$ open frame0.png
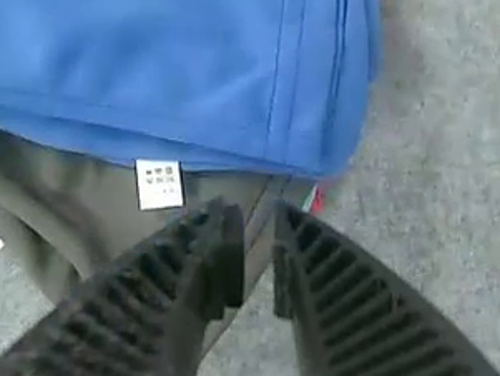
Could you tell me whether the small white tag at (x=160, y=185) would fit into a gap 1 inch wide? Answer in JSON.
{"answer": true}
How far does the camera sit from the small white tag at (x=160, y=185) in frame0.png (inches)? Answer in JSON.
{"answer_in": 9.9}
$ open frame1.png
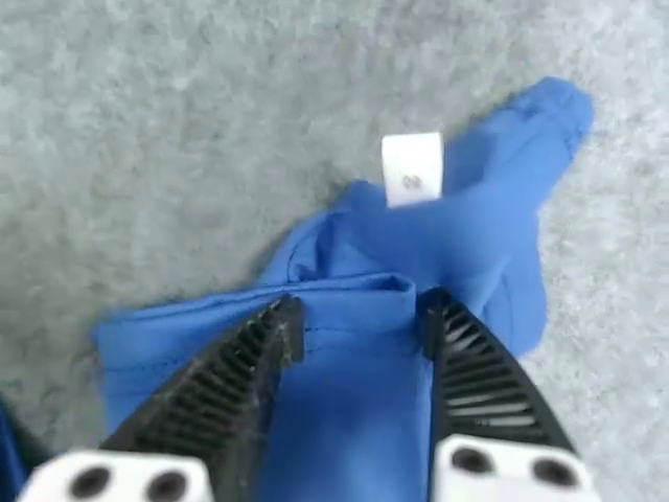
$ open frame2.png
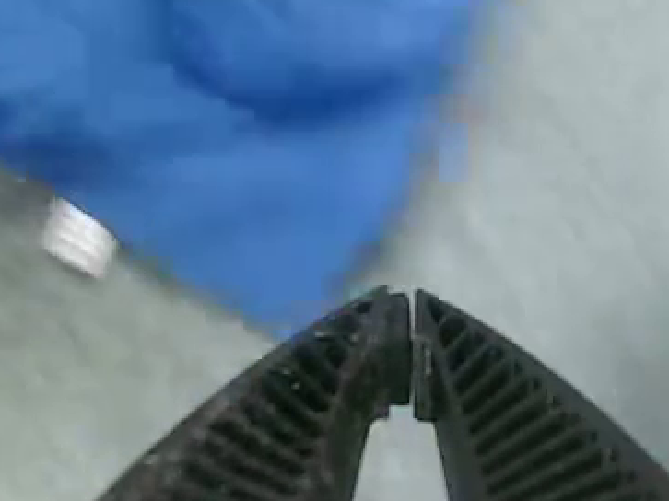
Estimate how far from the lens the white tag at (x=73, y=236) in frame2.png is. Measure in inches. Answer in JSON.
{"answer_in": 9.8}
